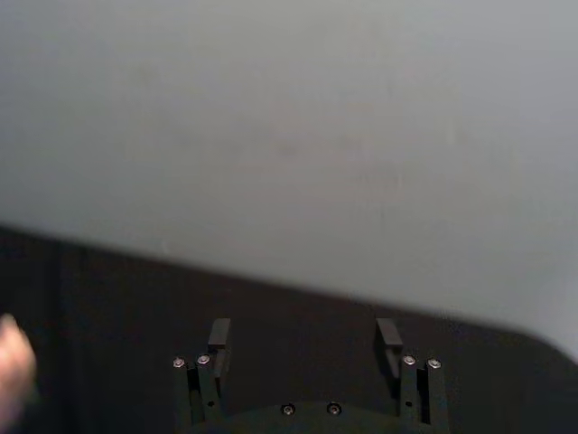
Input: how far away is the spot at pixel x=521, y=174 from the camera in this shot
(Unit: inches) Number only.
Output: 13.6
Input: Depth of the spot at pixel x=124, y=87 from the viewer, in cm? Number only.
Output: 37.2
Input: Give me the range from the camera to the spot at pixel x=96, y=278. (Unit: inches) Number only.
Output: 15.2
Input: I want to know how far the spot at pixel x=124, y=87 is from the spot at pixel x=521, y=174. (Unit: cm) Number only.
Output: 41.3
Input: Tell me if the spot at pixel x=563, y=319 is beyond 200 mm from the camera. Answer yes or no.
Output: yes
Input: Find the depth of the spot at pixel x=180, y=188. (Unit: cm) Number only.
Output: 41.2
